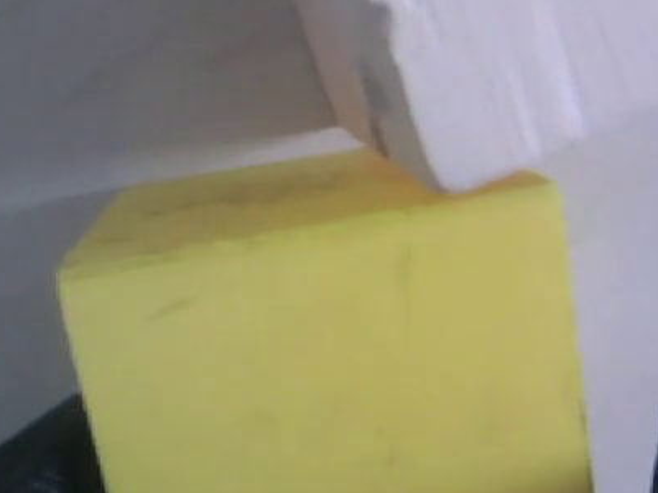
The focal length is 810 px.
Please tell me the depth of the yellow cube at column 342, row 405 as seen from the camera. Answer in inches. 4 in.
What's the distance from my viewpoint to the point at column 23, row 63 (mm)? 141 mm.
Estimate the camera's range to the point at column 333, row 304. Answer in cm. 9 cm.
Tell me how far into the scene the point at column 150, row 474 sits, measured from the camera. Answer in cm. 10 cm.
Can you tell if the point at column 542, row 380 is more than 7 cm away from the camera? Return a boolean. True
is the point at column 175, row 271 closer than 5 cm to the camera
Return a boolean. False
